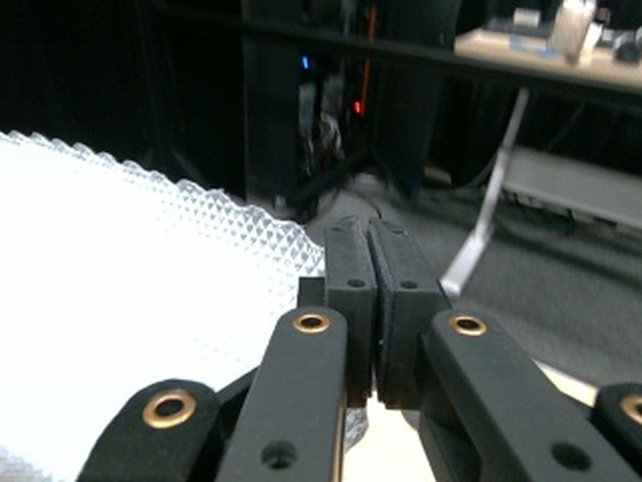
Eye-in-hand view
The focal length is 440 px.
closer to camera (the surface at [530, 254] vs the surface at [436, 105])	The surface at [436, 105].
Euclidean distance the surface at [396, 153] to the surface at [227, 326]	163.1 cm.
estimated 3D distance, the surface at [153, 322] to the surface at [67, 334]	2.6 cm.
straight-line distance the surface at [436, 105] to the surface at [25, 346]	138.0 cm.
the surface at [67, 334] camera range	13.8 cm.
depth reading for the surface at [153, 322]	14.2 cm.
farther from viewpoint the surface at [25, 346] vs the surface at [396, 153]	The surface at [396, 153].
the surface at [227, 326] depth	13.7 cm.
